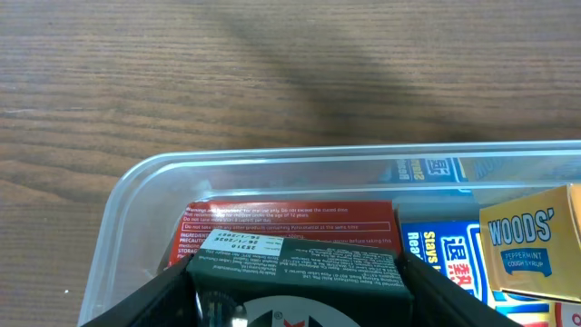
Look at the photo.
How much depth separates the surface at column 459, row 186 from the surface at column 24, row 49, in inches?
4 inches
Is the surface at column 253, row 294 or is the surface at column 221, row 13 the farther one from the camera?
the surface at column 221, row 13
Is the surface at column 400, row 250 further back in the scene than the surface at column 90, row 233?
no
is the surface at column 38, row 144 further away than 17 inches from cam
no
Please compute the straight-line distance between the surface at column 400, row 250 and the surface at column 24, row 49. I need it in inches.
12 inches
